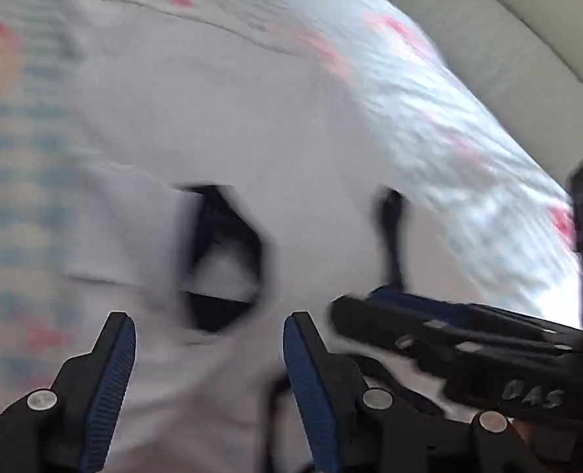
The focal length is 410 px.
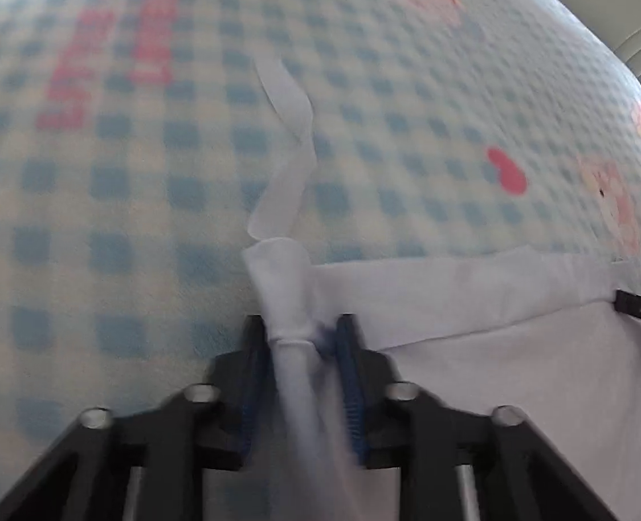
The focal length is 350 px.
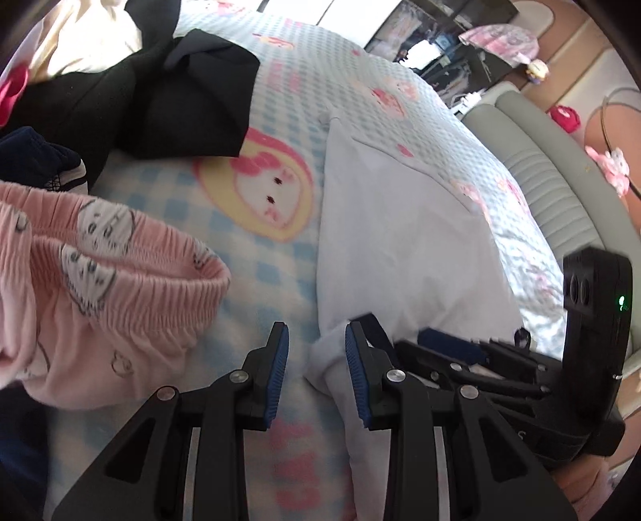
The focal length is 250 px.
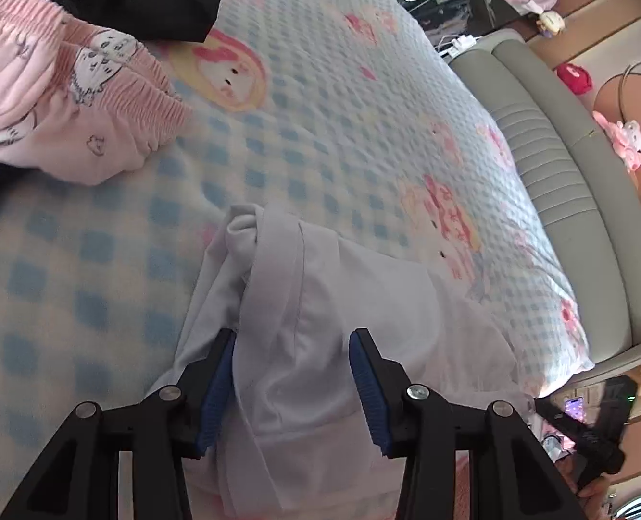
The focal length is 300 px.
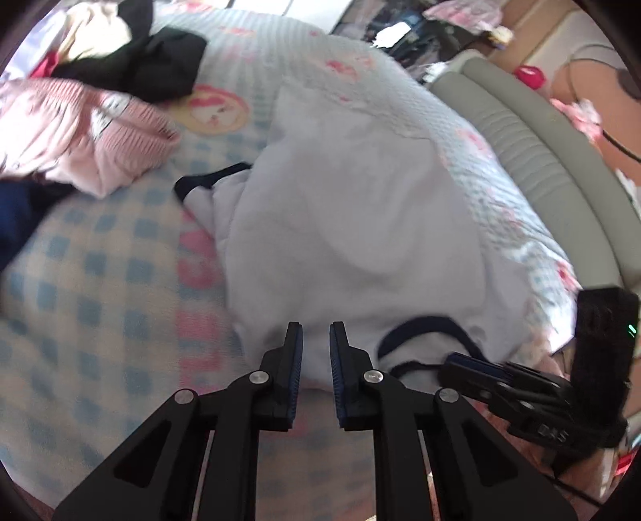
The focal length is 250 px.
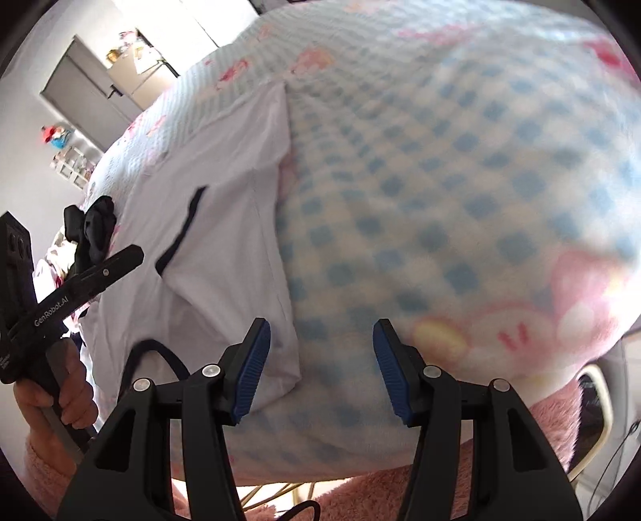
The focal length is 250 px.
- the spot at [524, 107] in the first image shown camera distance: 31.9 inches
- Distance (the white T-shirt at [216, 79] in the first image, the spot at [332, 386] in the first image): 13.1 inches
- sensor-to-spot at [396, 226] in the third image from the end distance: 10.6 inches
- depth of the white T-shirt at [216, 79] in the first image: 14.0 inches
